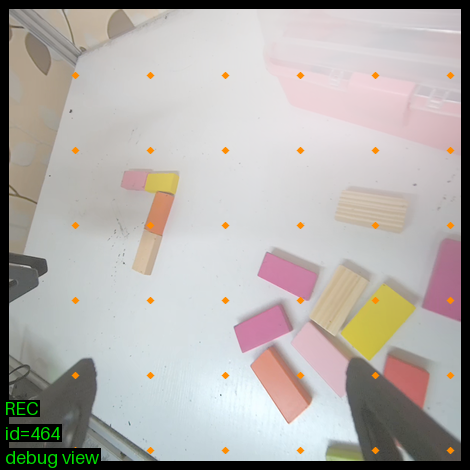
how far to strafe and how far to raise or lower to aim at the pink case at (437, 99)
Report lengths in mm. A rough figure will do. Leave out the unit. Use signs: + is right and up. (+162, +86)
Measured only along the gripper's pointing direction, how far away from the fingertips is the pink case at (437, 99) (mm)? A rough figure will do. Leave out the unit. 147
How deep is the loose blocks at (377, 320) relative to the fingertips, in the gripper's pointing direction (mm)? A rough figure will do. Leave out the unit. 110
